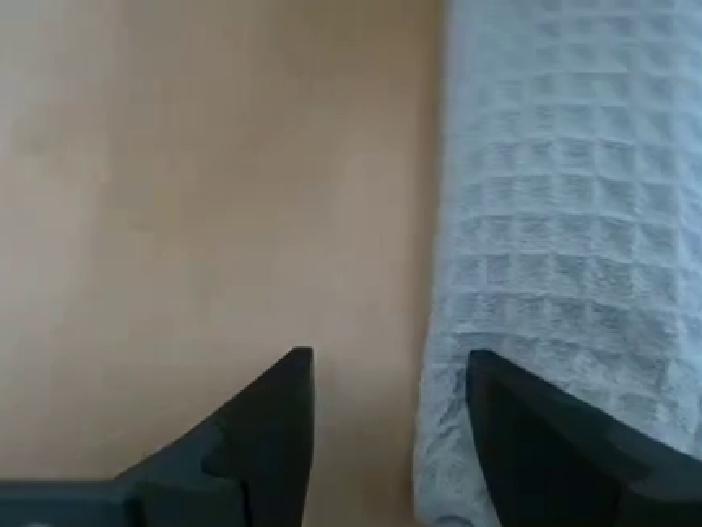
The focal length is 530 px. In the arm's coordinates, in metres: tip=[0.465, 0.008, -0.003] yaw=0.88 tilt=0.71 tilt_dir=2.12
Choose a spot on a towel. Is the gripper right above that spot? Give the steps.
Towel: at (597, 244)
Where the gripper would land: (377, 385)
Offset right in the image ≈ 0.040 m
Offset up in the image ≈ 0.027 m
Image right, in the arm's axes = (cos(yaw), sin(yaw)) = (cos(0.88), sin(0.88)) = (0.637, 0.771)
Image up, in the arm's axes = (-sin(yaw), cos(yaw)) = (-0.771, 0.637)
Move = offset right × image right + offset up × image up = 0.040 × (0.637, 0.771) + 0.027 × (-0.771, 0.637) = (0.005, 0.048) m
Goal = tip + move = (0.465, 0.008) + (0.005, 0.048) = (0.470, 0.056) m
Length of the move = √(0.005² + 0.048²) = 0.048 m
Lined up (within 0.02 m)? 0.048 ≥ 0.02, so no
